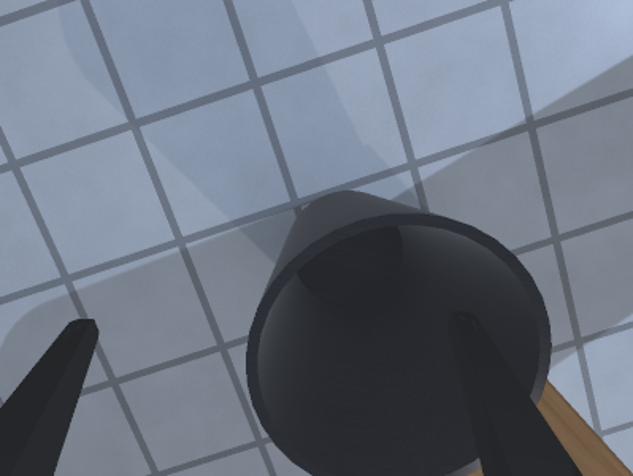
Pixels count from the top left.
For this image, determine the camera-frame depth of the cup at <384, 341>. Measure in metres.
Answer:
0.199
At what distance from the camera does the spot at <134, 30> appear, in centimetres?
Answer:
19.6
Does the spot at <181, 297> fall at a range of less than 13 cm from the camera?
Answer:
No.
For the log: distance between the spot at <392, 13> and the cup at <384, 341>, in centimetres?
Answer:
13.2
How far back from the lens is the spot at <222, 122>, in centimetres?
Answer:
20.8
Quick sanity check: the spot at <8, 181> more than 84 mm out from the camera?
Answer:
Yes.
